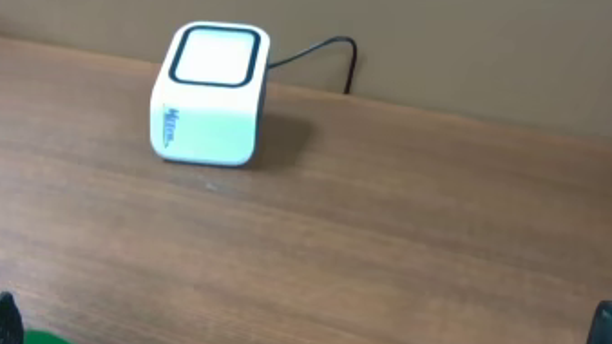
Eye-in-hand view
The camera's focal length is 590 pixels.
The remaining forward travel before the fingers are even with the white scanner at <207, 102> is 0.366m.
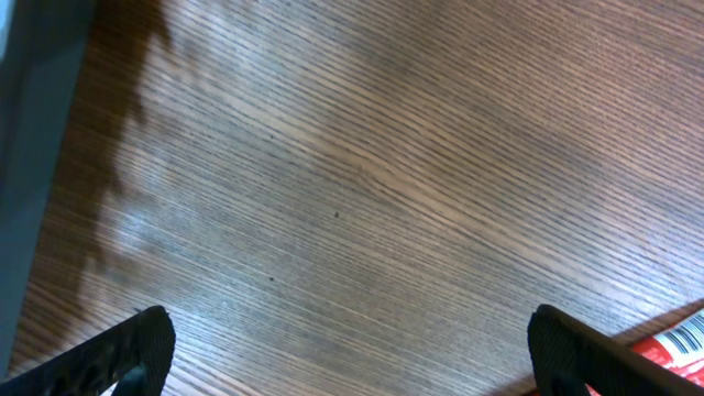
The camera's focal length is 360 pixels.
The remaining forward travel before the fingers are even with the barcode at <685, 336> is 0.044m.
